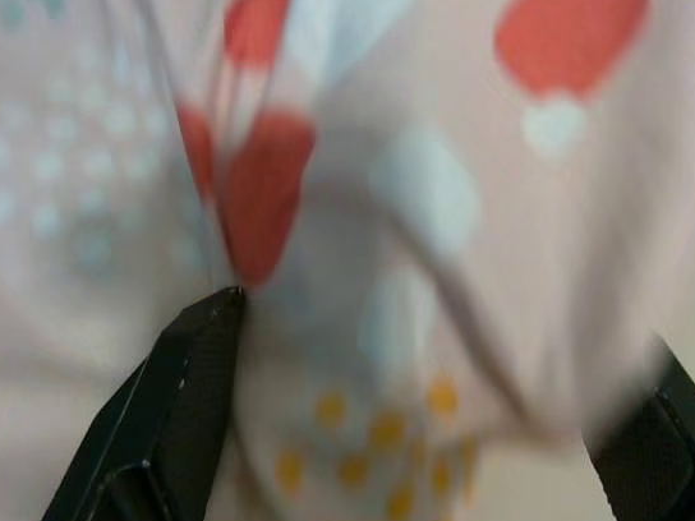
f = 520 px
Operator: Tell me: the point at [169, 178] or the point at [454, 161], which is nearer the camera?
a. the point at [454, 161] b. the point at [169, 178]
Robot: a.
